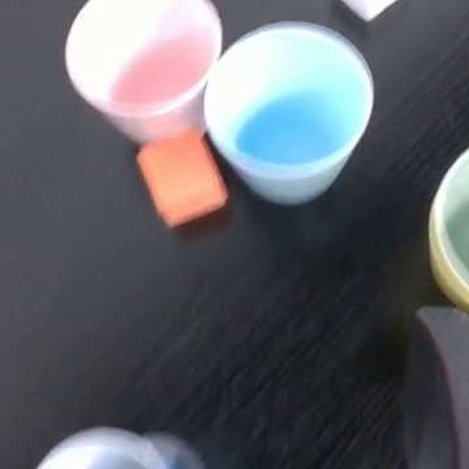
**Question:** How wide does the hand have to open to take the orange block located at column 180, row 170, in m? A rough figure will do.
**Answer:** 0.04

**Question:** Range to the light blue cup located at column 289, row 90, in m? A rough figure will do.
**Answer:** 0.44

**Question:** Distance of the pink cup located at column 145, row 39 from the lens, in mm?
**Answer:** 463

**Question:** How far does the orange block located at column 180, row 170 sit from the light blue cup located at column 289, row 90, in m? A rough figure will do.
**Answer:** 0.08

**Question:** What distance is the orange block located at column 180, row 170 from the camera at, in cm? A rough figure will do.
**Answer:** 43

